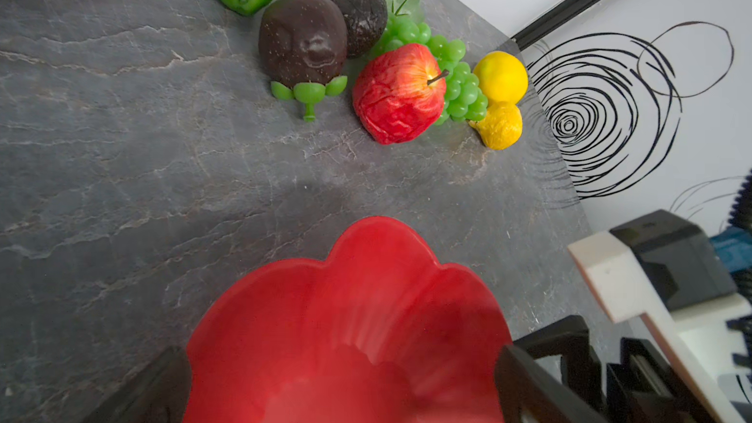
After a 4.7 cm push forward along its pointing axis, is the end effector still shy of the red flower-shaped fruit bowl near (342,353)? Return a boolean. true
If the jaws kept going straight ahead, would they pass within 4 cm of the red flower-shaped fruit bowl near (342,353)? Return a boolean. false
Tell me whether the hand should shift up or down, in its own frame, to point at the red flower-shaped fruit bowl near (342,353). down
